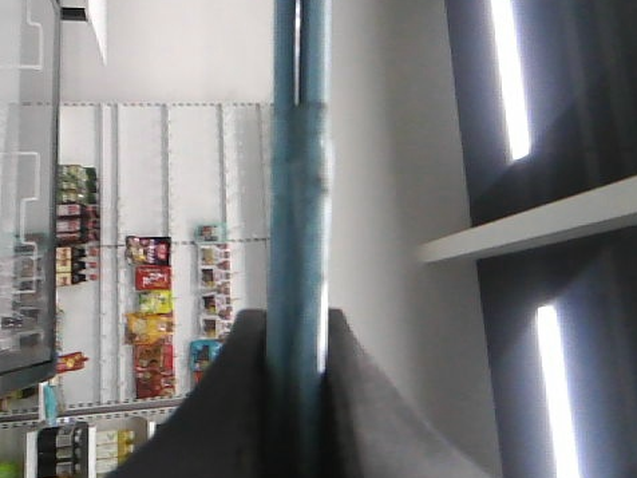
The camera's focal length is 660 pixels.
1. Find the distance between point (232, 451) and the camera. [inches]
3.0 in.
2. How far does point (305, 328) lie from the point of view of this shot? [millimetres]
106 mm.
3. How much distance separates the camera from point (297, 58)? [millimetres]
106 mm.
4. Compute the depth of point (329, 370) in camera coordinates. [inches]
4.0 in.
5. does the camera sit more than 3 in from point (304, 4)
Yes.
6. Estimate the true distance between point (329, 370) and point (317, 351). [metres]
0.007 m.
